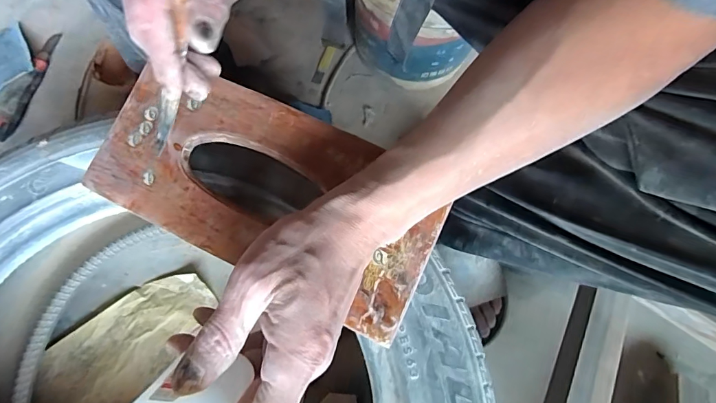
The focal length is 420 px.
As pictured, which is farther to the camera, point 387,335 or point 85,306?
point 85,306

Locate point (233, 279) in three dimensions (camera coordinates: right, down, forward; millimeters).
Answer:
(-64, 39, 213)

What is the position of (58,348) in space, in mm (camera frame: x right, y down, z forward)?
(-387, 188, 533)

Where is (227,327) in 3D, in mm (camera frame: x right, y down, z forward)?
(-66, 62, 210)

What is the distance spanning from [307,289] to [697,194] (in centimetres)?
19.9

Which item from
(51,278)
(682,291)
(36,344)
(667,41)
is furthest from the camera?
(51,278)

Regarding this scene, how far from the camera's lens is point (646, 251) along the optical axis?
27.1 centimetres

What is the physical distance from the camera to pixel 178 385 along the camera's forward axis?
20.7 centimetres

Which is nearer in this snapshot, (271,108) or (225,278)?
(271,108)

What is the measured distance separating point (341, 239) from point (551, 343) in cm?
45.1

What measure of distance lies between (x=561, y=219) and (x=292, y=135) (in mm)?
215

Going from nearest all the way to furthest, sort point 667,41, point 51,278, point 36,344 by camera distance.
1. point 667,41
2. point 36,344
3. point 51,278

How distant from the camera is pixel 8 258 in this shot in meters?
0.387

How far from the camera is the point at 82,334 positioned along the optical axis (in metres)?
0.540

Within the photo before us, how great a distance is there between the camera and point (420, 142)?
0.238 meters

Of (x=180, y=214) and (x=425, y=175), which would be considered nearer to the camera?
(x=425, y=175)

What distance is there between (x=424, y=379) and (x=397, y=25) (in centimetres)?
33.2

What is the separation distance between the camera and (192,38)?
217 millimetres

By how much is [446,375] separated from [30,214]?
0.406 m

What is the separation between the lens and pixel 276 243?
0.223 m

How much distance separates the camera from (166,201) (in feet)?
1.003

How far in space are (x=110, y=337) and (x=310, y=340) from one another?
1.530 ft

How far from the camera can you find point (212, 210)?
301mm
